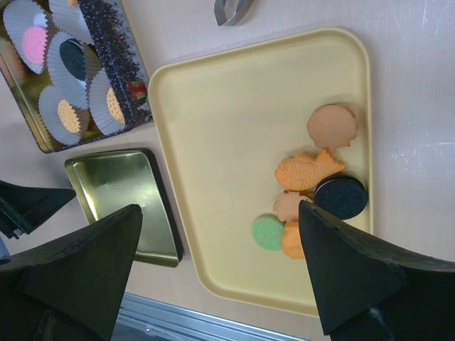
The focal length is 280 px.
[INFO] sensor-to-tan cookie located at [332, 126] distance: 23.9cm
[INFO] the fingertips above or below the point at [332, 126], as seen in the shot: below
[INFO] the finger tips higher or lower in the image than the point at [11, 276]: higher
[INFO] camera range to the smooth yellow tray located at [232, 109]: 28.8cm
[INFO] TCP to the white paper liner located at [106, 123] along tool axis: 18.4cm
